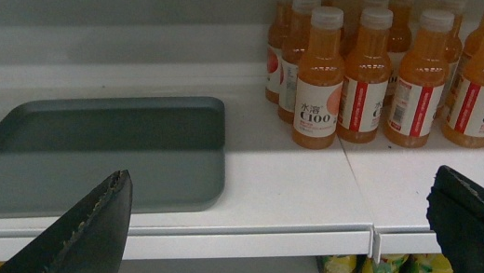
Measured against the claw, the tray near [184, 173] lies left.
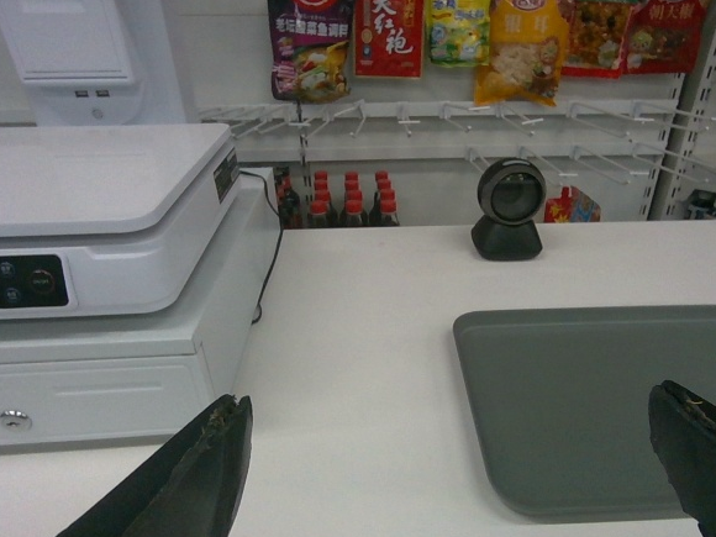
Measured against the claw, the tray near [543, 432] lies right.
